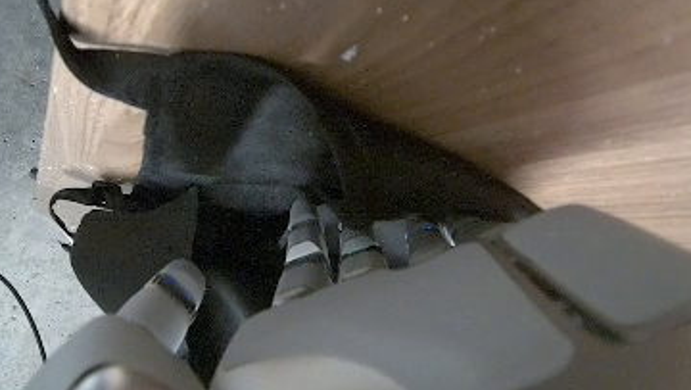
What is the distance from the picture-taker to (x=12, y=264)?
758 millimetres

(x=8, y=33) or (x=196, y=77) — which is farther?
(x=8, y=33)

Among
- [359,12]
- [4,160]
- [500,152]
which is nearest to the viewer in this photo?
[359,12]

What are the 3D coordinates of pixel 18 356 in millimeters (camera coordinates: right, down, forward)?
(-616, 278, 756)

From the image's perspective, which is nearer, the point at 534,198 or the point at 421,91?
the point at 421,91

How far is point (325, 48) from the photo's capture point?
0.345 ft

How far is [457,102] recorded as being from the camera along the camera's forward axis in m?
0.117

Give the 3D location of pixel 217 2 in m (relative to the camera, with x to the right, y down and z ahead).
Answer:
(-0.030, -0.042, 0.096)

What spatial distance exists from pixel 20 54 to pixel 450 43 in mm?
999

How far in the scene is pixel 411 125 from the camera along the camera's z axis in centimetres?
12.8

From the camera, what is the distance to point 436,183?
13.3 centimetres

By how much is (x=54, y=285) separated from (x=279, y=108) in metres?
0.896

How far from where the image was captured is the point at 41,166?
1.095 feet

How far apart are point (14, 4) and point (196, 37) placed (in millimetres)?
981

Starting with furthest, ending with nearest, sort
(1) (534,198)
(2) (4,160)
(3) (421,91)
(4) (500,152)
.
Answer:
(2) (4,160), (1) (534,198), (4) (500,152), (3) (421,91)

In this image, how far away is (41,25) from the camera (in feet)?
2.656

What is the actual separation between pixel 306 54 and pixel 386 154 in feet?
0.115

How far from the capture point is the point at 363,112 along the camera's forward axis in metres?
0.124

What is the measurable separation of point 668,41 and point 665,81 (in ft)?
0.042

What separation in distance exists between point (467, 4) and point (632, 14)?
2.7 centimetres

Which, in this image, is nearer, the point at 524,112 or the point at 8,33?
the point at 524,112

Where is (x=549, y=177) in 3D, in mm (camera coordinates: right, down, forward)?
(66, -6, 148)

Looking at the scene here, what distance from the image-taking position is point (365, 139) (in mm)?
123
